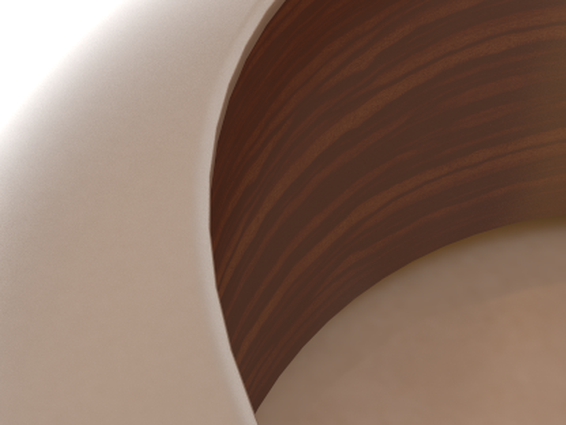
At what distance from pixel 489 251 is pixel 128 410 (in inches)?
53.3

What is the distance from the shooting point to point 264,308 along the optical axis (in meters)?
1.63

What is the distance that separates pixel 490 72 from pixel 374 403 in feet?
1.77

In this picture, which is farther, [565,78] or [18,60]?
[565,78]

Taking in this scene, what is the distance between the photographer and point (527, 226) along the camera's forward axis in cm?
217

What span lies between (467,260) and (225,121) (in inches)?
38.5

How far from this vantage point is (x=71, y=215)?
99 centimetres

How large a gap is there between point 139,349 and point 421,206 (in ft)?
3.45

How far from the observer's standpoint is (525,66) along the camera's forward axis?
1.80 m

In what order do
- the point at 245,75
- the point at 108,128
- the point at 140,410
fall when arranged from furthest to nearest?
the point at 245,75 > the point at 108,128 > the point at 140,410

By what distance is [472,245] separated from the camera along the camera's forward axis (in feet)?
7.00

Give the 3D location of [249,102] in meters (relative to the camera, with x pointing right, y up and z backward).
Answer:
(-0.04, 0.12, -1.30)

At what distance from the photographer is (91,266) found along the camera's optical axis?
3.12 ft

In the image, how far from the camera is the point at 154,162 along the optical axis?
1040 mm

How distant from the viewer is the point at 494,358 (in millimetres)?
1952

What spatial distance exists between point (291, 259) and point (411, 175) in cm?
27

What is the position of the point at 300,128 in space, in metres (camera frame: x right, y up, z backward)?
(0.02, 0.10, -1.49)

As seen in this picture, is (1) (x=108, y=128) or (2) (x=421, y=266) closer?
(1) (x=108, y=128)

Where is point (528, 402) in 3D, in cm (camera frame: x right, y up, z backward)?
(39, -30, -189)

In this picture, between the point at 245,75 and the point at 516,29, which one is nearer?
the point at 245,75

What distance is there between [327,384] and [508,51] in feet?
1.93

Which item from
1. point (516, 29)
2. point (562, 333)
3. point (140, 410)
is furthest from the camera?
point (562, 333)

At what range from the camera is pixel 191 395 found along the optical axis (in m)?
0.87
